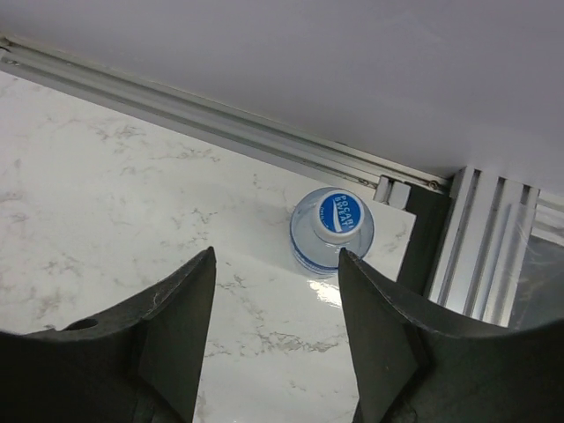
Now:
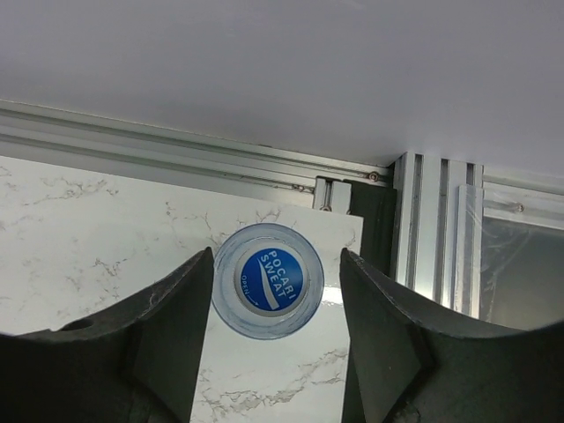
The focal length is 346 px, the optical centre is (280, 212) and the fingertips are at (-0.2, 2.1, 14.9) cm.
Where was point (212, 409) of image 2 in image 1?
[262, 342]
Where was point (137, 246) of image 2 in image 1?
[227, 204]
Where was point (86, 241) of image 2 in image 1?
[190, 193]
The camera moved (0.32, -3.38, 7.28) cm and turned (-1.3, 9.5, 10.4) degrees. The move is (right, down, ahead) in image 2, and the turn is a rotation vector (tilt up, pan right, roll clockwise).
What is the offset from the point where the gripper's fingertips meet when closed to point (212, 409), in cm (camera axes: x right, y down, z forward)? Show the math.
Match in image 1: (262, 342)
Lens distortion: small
With the camera's turn undone = (262, 342) rotated by (1.3, -9.5, -10.4) degrees = (228, 342)
Shift in y = 342 - 409 = -67 px
Pixels from centre = 342 - 212 = 130 px
Depth = (focal length * move down - pixels from centre * move ahead) / shift = (346 * (-3.38) - 130 * 7.28) / (-67) = (-1169.48 - 946.4) / (-67) = -2115.88 / (-67) = 31.6 cm
Right of the camera: about -6.2 cm
Down from the camera: about 18.2 cm
Offset = (right, down, depth) - fingertips = (-6.2, 18.2, 31.6) - (-0.2, 2.1, 14.9) = (-6.0, 16.1, 16.7) cm
If I closed now, would that point be between the fingertips? no
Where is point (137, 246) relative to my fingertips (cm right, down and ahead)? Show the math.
Match in image 1: (227, 204)
Lens distortion: small
With the camera's turn undone = (227, 204) rotated by (1.3, -9.5, -10.4) degrees = (165, 211)
Shift in y = 211 - 246 = -35 px
Pixels from centre = 211 - 212 = -1 px
Depth = (focal length * move down - pixels from centre * move ahead) / shift = (346 * (-3.38) - (-1) * 7.28) / (-35) = (-1169.48 - (-7.28)) / (-35) = -1162.2 / (-35) = 33.2 cm
Right of the camera = (x - centre x) * depth / focal length = (137 - 280) * 33.2 / 346 = -13.7 cm
Down from the camera = (y - centre y) * depth / focal length = (246 - 212) * 33.2 / 346 = 3.3 cm
Offset = (right, down, depth) - fingertips = (-13.7, 3.3, 33.2) - (-0.2, 2.1, 14.9) = (-13.5, 1.2, 18.3) cm
If I closed now, would that point be between the fingertips? no
